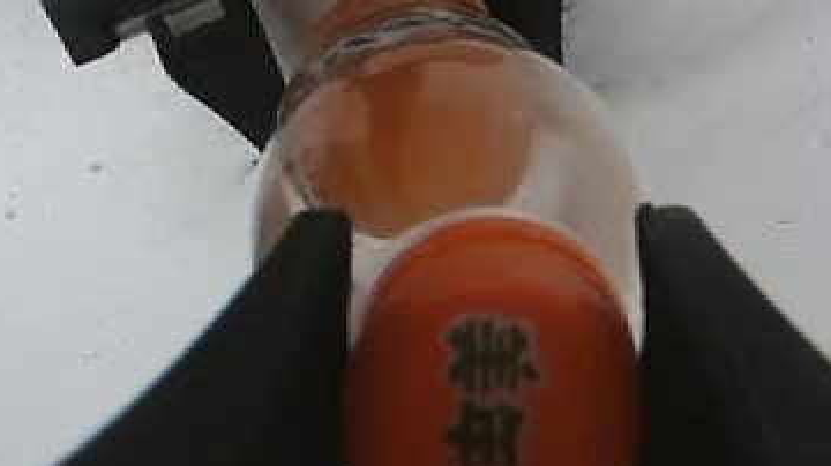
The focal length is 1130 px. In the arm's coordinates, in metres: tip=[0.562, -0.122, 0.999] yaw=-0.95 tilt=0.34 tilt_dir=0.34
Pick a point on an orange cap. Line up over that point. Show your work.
Orange cap: at (492, 393)
Spot straight below the gripper: (497, 305)
Offset right in the image ≈ -0.003 m
Offset up in the image ≈ -0.003 m
Image right, in the arm's axes = (cos(yaw), sin(yaw)) = (cos(-0.95), sin(-0.95)) = (0.582, -0.813)
Image up, in the arm's axes = (-sin(yaw), cos(yaw)) = (0.813, 0.582)
Move = offset right · image right + offset up · image up = -0.003 · (0.582, -0.813) + (-0.003) · (0.813, 0.582) = (-0.004, 0.001) m
New position = tip + move = (0.562, -0.122) + (-0.004, 0.001) = (0.558, -0.121) m
Length of the move = √((-0.004)² + 0.001²) = 0.004 m
Already lined up (within 0.02 m)? 0.004 < 0.02, so yes
